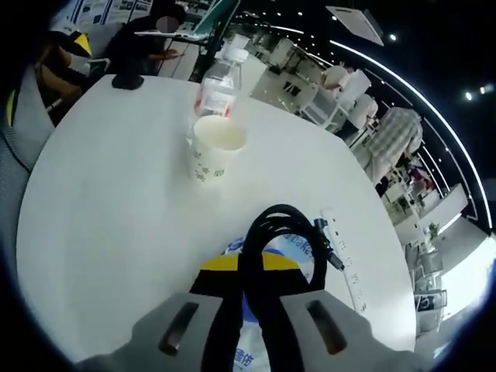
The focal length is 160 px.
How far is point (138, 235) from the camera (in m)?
0.147
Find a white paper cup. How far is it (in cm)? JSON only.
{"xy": [219, 139], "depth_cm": 18.4}
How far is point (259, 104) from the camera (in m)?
0.529
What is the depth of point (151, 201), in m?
0.180
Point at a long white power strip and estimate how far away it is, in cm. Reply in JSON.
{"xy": [336, 236], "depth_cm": 30.1}
